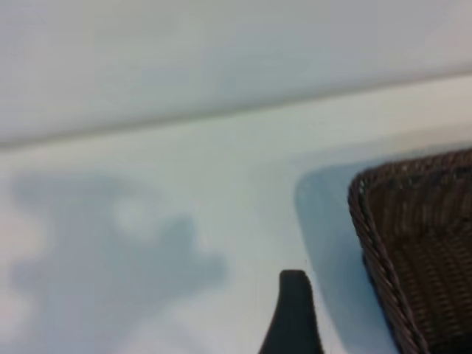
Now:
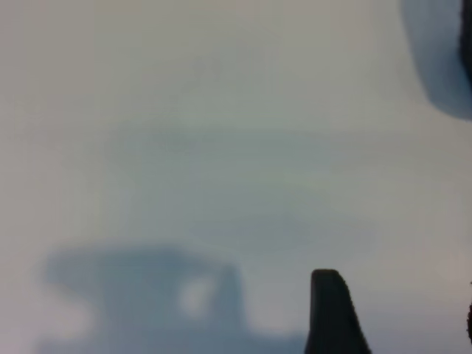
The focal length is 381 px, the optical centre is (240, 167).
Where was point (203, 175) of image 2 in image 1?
out of view
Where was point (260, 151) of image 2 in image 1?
out of view
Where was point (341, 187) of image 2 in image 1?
out of view
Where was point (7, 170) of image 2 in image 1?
out of view
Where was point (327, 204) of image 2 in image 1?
out of view
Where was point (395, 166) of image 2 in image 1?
out of view
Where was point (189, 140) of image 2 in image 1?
out of view
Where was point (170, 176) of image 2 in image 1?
out of view
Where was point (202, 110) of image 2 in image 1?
out of view
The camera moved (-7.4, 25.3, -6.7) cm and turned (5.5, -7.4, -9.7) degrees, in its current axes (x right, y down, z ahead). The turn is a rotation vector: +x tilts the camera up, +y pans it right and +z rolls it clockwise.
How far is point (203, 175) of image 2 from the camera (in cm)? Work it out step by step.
Same point in image 1: out of view, so can't triangulate
Estimated depth ≈ 27.9 cm
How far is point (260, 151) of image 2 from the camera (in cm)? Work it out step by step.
Same point in image 1: out of view, so can't triangulate
Estimated depth ≈ 29.1 cm
